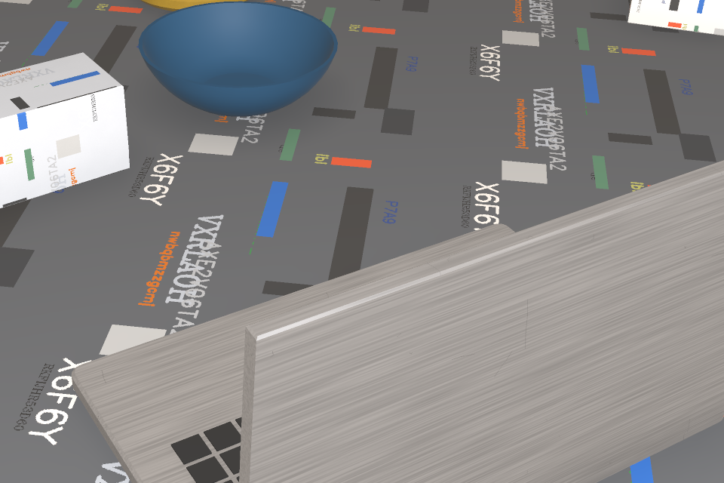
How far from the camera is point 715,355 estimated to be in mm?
606

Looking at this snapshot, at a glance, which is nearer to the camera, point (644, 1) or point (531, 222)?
point (531, 222)

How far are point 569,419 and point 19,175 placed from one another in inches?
17.20

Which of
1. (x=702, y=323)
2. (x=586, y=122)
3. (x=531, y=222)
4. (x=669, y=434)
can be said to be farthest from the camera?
(x=586, y=122)

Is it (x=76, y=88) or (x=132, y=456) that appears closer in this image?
(x=132, y=456)

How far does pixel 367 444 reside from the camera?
1.559ft

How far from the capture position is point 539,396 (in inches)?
20.87

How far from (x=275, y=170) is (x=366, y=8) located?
1.007 ft

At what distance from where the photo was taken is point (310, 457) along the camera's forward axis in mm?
458

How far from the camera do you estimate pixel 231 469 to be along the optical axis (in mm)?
603

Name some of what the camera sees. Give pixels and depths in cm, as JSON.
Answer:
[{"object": "laptop", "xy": [448, 359], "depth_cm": 47.0}]

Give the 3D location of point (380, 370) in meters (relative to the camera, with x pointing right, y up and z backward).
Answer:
(0.007, -0.049, -0.449)

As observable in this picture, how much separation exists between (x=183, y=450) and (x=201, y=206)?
0.252m

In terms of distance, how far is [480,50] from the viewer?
1.051 meters

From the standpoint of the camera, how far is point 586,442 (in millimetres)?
585

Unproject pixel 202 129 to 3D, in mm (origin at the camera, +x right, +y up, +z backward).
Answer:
(-125, 87, -914)

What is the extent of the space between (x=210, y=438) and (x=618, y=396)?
0.213m

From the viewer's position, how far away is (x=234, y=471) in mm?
602
